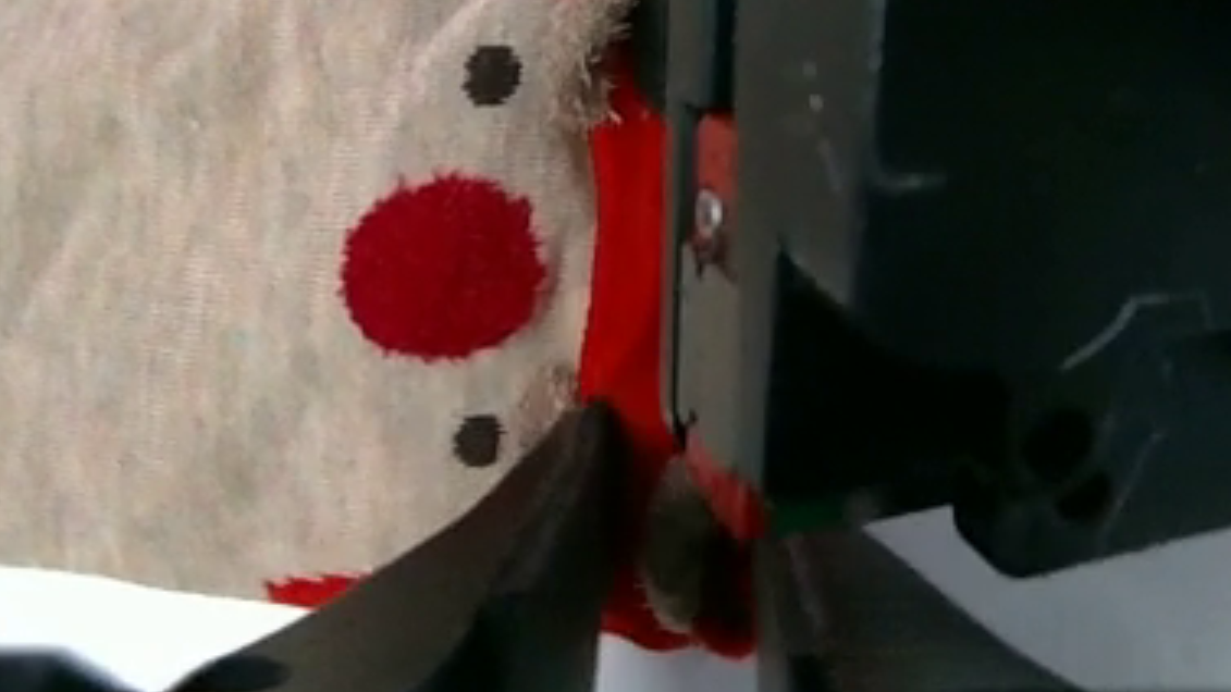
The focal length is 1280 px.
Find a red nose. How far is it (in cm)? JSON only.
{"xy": [445, 275], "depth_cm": 15.0}
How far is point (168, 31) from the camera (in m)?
0.15
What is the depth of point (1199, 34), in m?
0.05
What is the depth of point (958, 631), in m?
0.09
